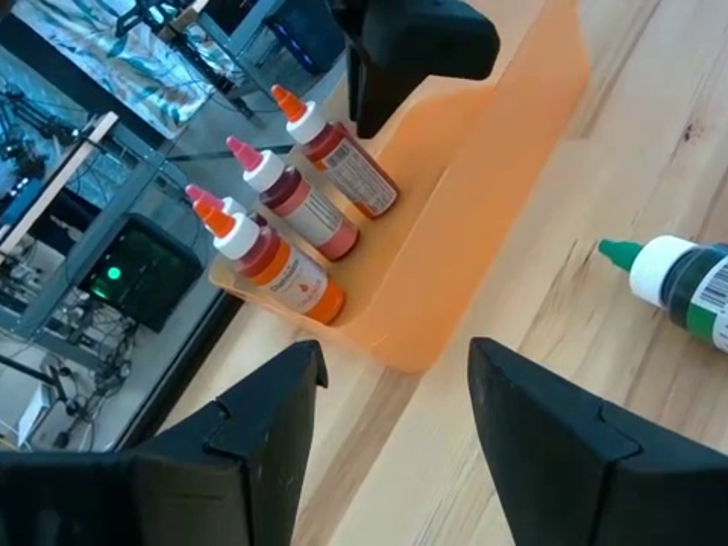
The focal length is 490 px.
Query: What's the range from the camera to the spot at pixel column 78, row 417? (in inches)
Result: Approximately 104.8 in.
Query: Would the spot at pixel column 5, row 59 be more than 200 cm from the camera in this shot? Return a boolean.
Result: true
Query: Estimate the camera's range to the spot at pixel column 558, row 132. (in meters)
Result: Maybe 0.302 m.
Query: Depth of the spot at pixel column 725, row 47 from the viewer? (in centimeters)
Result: Approximately 26.5 cm.
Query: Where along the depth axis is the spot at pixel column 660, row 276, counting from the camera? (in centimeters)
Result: The depth is 18.6 cm.
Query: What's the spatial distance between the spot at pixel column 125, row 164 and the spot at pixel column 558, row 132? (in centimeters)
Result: My estimate is 291.4 cm.
